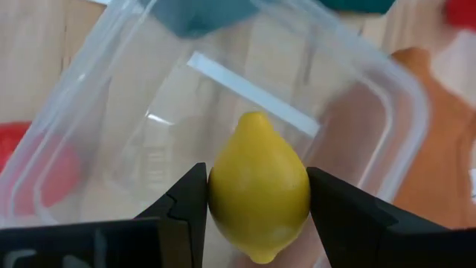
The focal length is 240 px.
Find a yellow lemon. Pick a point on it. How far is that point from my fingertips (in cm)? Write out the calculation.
Where the fingertips would meet: pixel (260, 178), depth ≈ 10.9 cm
Yellow lemon: pixel (259, 189), depth ≈ 8.6 cm
Ahead = object depth - fingertip depth = 8.6 - 10.9 = -2.3 cm
Right of the fingertips ≈ -0.2 cm
Down from the fingertips ≈ 0.0 cm
Total distance = √(ahead² + right² + down²) = √((-2.3)² + (-0.2)² + 0.0²) = 2.3 cm
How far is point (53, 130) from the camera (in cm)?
16.4
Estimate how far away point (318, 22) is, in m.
0.198
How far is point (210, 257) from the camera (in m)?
0.071
